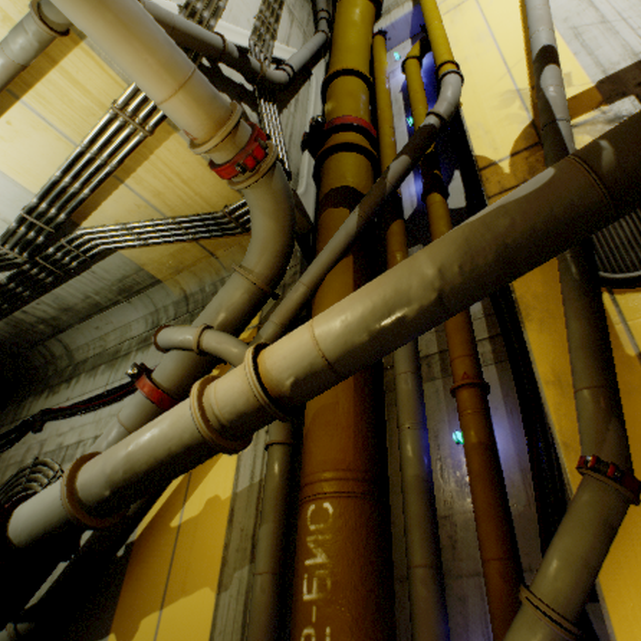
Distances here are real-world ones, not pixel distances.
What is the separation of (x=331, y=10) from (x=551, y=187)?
1013 centimetres

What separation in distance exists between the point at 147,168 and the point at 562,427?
489 cm

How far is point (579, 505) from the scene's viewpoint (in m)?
2.50

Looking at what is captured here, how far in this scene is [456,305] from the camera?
2921mm

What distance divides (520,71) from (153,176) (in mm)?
4553

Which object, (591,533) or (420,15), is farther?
(420,15)

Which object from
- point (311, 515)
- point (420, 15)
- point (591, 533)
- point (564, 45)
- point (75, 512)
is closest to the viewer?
point (591, 533)

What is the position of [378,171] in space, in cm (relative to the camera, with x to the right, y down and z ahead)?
(85, -218, 648)

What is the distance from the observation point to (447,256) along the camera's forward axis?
2.84m

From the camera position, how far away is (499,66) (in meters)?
5.49

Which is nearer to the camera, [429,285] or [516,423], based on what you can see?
[429,285]

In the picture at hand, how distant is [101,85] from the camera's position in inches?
176

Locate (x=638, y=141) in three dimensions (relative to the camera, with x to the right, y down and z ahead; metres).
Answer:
(1.80, -1.01, 2.43)

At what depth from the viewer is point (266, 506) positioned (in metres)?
3.94

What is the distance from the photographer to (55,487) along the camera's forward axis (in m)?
4.16

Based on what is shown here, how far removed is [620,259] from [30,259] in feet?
22.9

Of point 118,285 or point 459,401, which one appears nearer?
point 459,401

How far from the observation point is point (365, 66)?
7.82 metres

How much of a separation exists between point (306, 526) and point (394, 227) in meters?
3.21

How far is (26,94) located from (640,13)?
21.1ft

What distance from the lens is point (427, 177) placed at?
530cm

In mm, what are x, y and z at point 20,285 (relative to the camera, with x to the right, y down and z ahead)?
(-4485, -568, 7149)

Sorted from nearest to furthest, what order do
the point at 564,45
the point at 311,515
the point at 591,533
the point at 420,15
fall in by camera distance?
the point at 591,533, the point at 311,515, the point at 564,45, the point at 420,15
